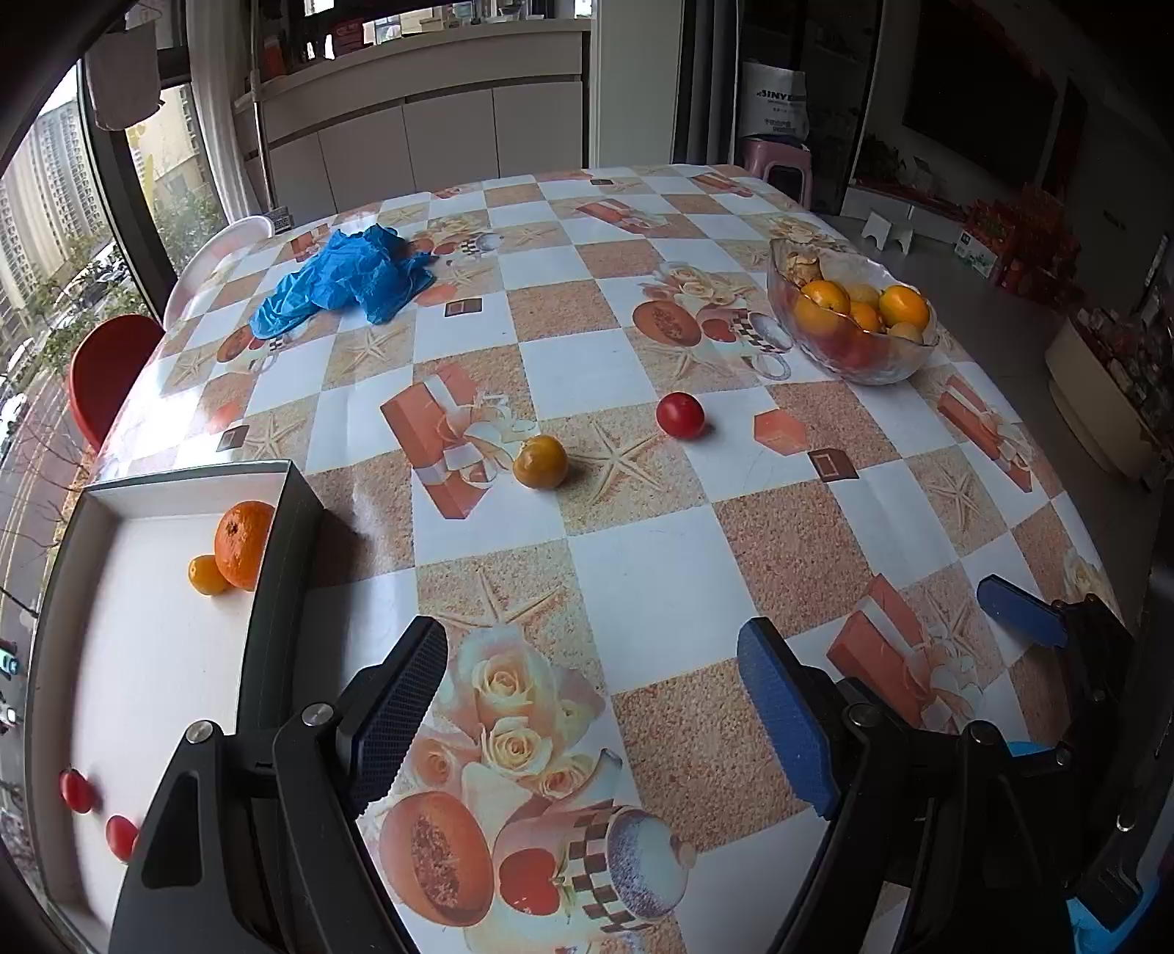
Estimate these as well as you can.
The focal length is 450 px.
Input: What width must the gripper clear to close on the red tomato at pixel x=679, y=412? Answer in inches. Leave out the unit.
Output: 0.9
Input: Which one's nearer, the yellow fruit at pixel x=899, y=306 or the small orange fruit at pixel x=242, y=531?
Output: small orange fruit
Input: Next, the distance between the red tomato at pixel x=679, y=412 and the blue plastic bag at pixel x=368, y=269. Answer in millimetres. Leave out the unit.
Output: 256
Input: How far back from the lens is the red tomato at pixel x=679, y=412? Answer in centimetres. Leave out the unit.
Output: 20.3
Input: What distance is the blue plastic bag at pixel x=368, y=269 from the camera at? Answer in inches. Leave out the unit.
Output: 10.9
